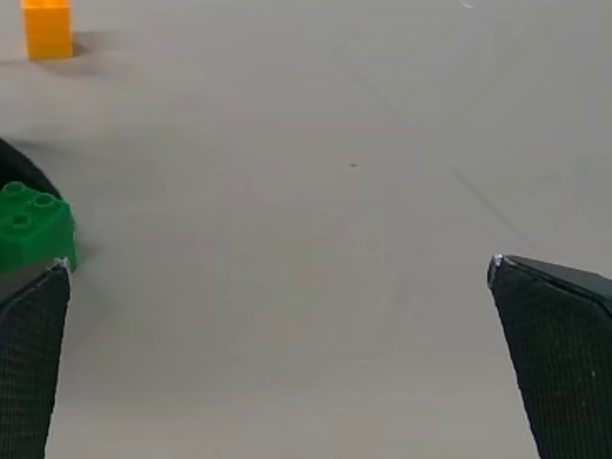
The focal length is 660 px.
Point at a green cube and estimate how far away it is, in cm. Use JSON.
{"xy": [24, 227], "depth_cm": 27.1}
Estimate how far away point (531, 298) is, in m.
0.09
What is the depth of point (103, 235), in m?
0.32
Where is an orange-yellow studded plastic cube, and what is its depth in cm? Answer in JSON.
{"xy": [47, 10], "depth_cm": 44.6}
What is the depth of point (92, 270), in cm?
30.1
